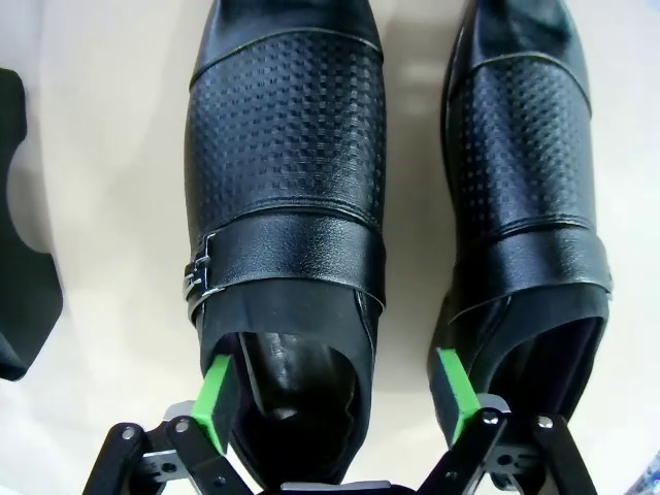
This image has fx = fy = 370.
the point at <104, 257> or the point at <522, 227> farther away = the point at <104, 257>
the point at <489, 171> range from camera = 0.143 m
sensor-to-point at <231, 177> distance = 0.135 m
